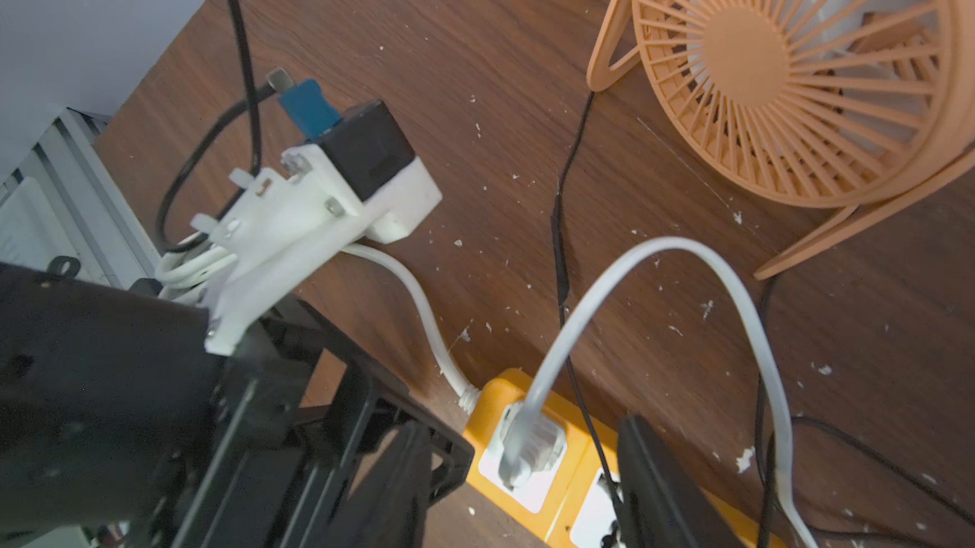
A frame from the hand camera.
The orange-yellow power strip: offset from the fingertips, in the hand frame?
Right 26 mm, then down 93 mm, then forward 36 mm.
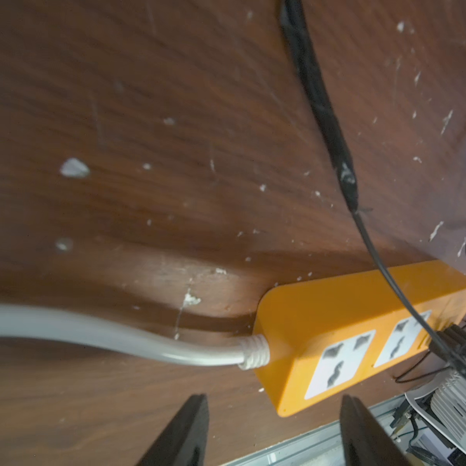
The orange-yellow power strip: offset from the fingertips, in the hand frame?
Right 28 mm, then up 8 mm, then forward 22 mm.
